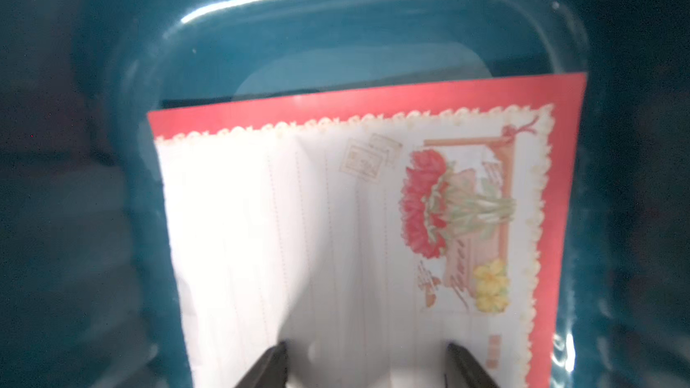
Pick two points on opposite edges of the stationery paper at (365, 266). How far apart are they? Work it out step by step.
Real size ≈ 12.2 cm
Edges: (176, 278), (561, 254)
Apparent size = √((561 - 176)² + (278 - 254)²) = 386 px
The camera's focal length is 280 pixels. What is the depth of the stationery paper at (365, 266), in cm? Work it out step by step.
Depth = focal length · real size / apparent size = 280 · 12.2 / 386 = 8.8 cm
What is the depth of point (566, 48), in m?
0.076
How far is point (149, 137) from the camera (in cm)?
8.3
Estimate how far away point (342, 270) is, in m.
0.087
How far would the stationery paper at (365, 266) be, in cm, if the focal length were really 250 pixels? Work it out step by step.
Depth = focal length · real size / apparent size = 250 · 12.2 / 386 = 7.9 cm
